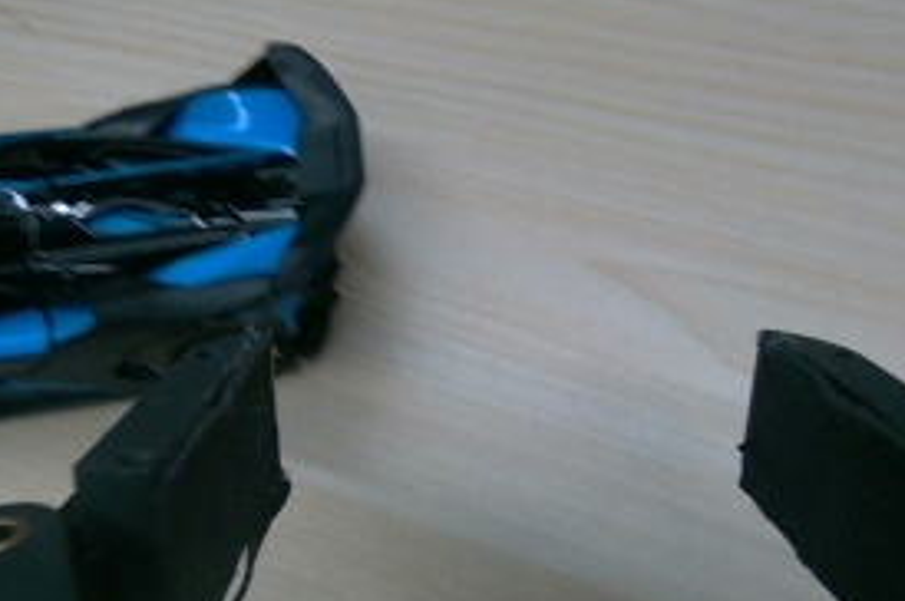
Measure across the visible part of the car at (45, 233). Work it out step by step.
Real size: about 5.9 cm
Opposite edges: (27, 133), (76, 396)
Size in the image = sqrt((76 - 27)^2 + (396 - 133)^2) = 268 px
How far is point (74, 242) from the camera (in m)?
0.14
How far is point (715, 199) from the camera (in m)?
0.18
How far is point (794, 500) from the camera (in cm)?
8.9
